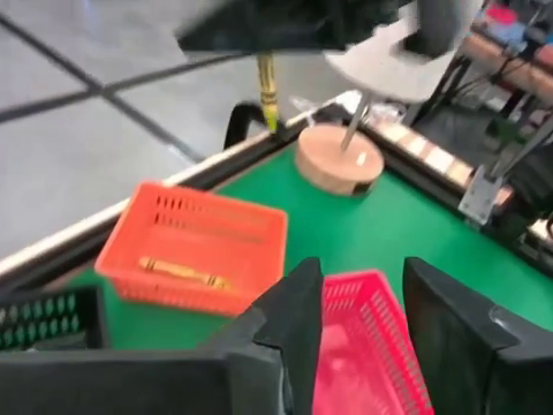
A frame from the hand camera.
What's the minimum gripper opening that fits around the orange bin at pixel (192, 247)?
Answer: Probably around 15.7 centimeters.
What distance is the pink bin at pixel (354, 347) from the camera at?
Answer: I'd say 39.8 centimeters.
